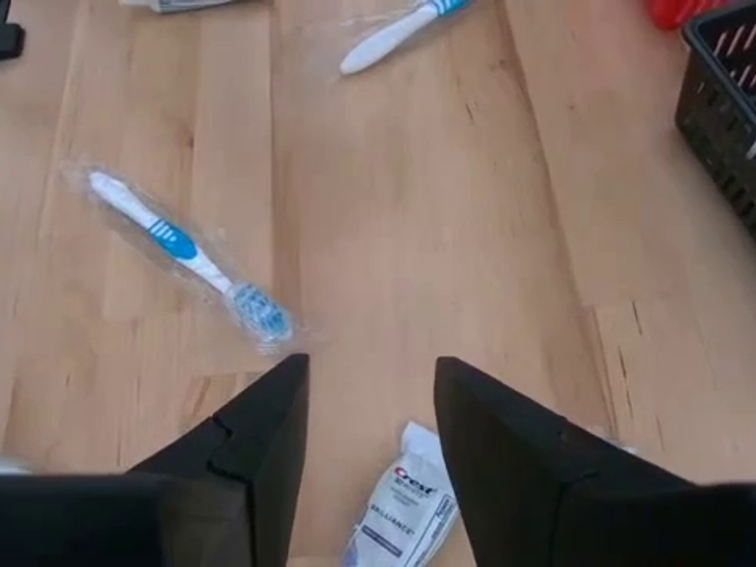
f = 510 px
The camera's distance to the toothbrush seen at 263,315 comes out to 23.0 centimetres.
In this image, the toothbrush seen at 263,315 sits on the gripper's left.
